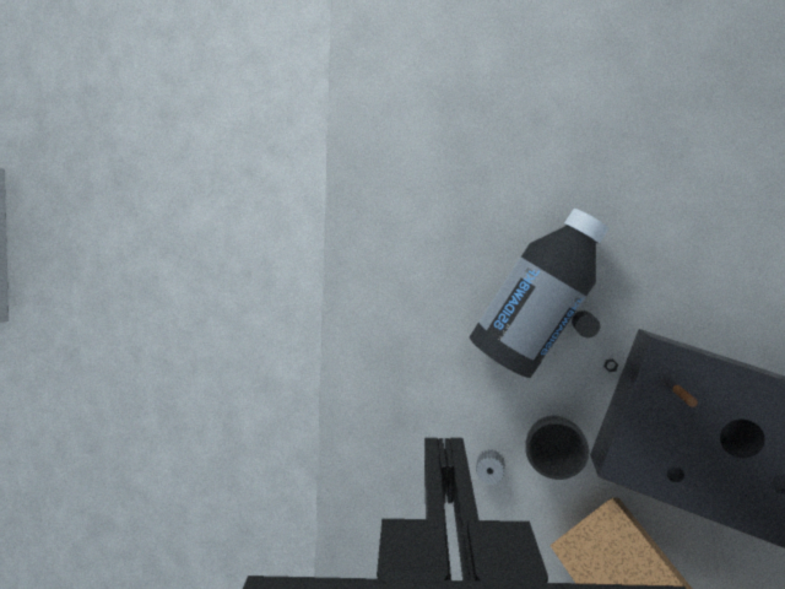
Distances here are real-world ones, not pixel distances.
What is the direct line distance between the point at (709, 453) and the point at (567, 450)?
Approximately 10.4cm.
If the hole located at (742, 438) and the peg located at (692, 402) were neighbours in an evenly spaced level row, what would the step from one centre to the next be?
Approximately 5.4cm.
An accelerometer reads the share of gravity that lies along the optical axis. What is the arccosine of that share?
Approximately 14 deg.
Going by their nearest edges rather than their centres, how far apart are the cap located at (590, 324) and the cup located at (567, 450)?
Approximately 6.8cm.
